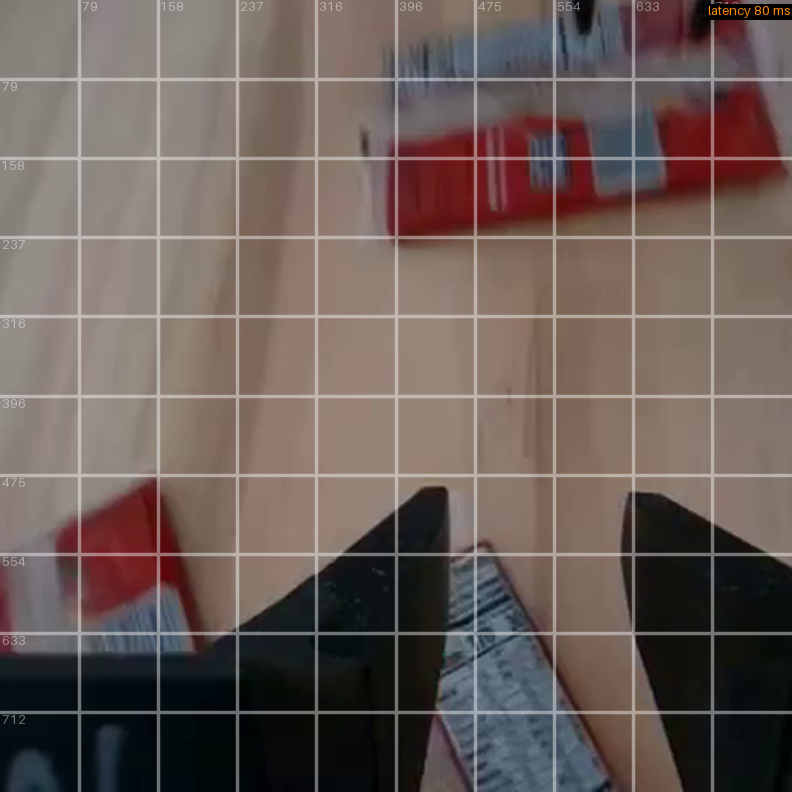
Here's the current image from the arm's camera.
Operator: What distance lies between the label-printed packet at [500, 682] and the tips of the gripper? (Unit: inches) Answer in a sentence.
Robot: The fingertips are 5.3 inches from the label-printed packet at [500, 682].
